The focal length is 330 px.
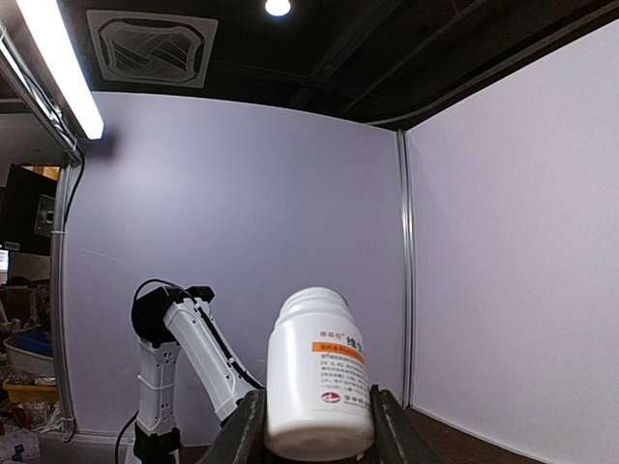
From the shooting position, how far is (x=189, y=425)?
2.356ft

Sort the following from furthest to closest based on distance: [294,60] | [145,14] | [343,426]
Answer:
[294,60] → [145,14] → [343,426]

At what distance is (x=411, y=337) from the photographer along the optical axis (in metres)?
1.006

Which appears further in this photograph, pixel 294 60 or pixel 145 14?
pixel 294 60

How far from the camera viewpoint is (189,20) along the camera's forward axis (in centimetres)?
178.2

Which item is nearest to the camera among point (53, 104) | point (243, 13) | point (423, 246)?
point (53, 104)

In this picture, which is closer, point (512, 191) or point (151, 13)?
point (512, 191)

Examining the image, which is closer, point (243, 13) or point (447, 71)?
point (243, 13)

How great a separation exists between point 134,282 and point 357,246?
63.3cm

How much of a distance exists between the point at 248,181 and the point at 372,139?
450mm

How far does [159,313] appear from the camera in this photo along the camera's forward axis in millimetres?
438

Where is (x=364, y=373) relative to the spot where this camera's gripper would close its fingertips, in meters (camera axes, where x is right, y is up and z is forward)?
(0.014, 0.009, 0.004)

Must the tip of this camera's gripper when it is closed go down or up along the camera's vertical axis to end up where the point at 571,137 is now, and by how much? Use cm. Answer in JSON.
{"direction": "up", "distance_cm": 25.3}

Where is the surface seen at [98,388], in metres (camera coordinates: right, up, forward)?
(-0.543, -0.399, 0.635)

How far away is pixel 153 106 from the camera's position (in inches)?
30.72

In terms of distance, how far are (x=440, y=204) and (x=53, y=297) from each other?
1090 millimetres

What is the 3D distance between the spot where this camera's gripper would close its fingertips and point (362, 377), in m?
0.016

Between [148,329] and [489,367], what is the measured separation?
77.9cm

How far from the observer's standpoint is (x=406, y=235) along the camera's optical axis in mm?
1057

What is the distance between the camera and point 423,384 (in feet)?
3.072

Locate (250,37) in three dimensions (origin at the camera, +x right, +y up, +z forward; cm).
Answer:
(-53.7, 160.8, 238.8)

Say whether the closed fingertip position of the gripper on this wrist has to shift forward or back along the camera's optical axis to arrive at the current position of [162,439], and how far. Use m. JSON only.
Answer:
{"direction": "forward", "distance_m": 0.380}

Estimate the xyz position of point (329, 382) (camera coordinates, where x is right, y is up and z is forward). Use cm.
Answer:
(0.4, -4.2, 8.5)

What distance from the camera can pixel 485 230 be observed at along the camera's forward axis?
77.6 cm

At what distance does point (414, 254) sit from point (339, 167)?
37.2 centimetres

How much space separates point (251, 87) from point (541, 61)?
3040 millimetres

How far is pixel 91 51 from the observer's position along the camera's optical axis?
1.894m
